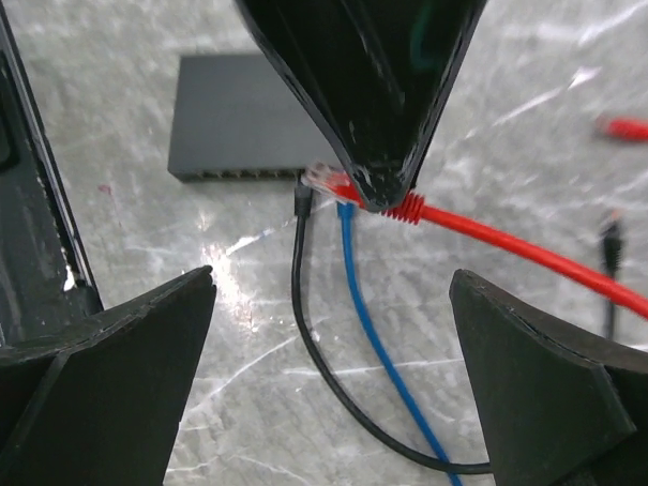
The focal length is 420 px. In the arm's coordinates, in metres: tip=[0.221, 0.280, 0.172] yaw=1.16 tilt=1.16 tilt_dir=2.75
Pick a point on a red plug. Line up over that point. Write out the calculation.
Red plug: at (633, 130)
Spot straight below the gripper: (351, 315)
Gap right in the picture ≈ 0.217 m
Gap up in the picture ≈ 0.137 m
Picture right, in the arm's axes = (cos(yaw), sin(yaw)) = (cos(1.16), sin(1.16)) = (0.399, 0.917)
Picture up, in the arm's axes = (-sin(yaw), cos(yaw)) = (-0.917, 0.399)
Move = gap right * picture right + gap up * picture up = 0.217 * (0.399, 0.917) + 0.137 * (-0.917, 0.399) = (-0.039, 0.254) m
Goal = tip + move = (0.221, 0.280) + (-0.039, 0.254) = (0.182, 0.534) m
Length of the move = sqrt((-0.039)^2 + 0.254^2) = 0.257 m
Lined up before moving (within 0.02 m)? 0.257 >= 0.02, so no
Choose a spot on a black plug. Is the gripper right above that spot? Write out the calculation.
Black plug: at (612, 234)
Spot straight below the gripper: (351, 315)
Gap right in the picture ≈ 0.192 m
Gap up in the picture ≈ 0.056 m
Picture right, in the arm's axes = (cos(yaw), sin(yaw)) = (cos(1.16), sin(1.16)) = (0.399, 0.917)
Picture up, in the arm's axes = (-sin(yaw), cos(yaw)) = (-0.917, 0.399)
Move = gap right * picture right + gap up * picture up = 0.192 * (0.399, 0.917) + 0.056 * (-0.917, 0.399) = (0.025, 0.198) m
Goal = tip + move = (0.221, 0.280) + (0.025, 0.198) = (0.246, 0.478) m
Length of the move = sqrt(0.025^2 + 0.198^2) = 0.200 m
Lined up (within 0.02 m)? 0.200 >= 0.02, so no
